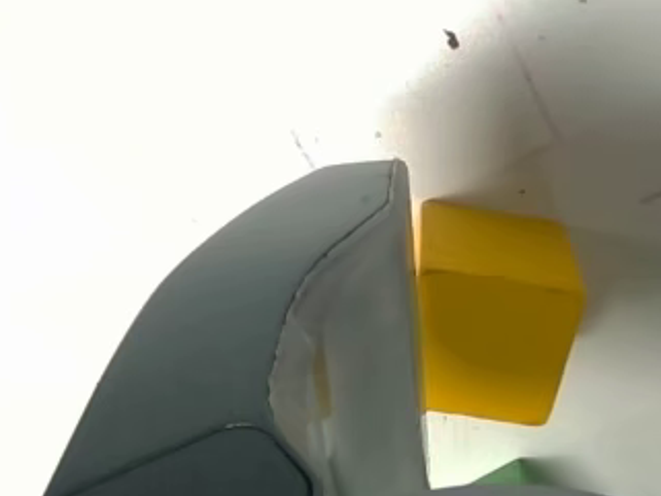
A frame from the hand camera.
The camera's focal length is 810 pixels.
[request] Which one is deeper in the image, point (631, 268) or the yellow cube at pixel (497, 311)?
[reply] Point (631, 268) is further away.
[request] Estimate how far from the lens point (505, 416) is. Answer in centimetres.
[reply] It's 19.8 centimetres away.
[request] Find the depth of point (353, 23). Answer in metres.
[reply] Point (353, 23) sits about 0.201 metres away.
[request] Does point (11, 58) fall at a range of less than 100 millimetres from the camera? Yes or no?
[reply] no
